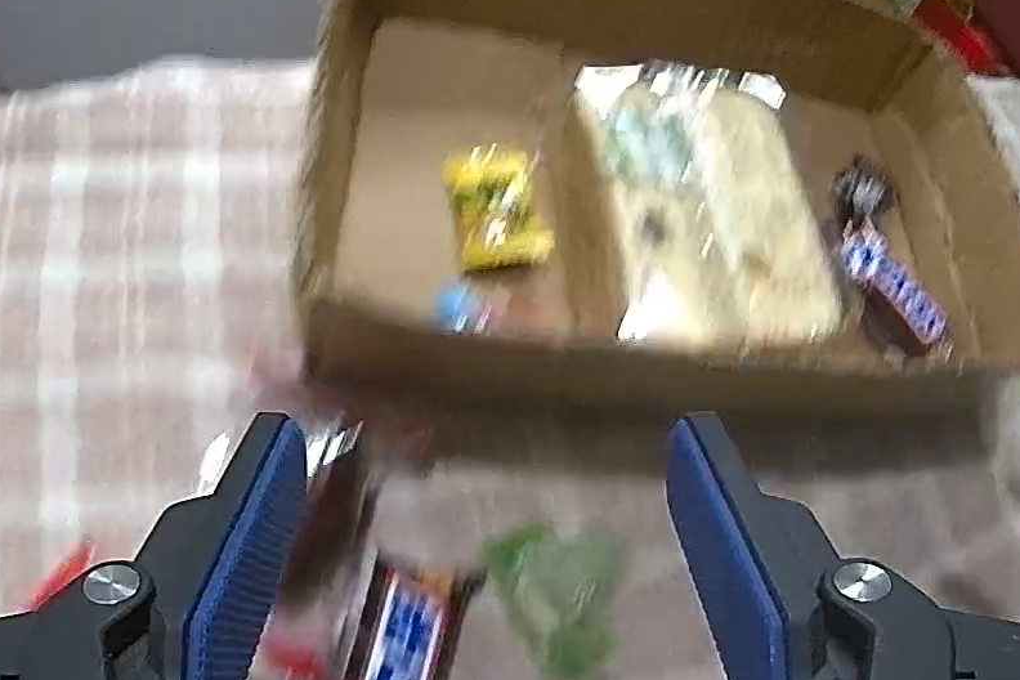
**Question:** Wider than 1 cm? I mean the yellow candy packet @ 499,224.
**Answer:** yes

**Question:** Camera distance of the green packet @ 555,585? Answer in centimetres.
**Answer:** ~20.7 cm

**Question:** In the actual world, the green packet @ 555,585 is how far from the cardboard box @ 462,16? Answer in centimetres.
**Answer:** ~21.4 cm

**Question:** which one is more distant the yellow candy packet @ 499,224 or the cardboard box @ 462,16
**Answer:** the cardboard box

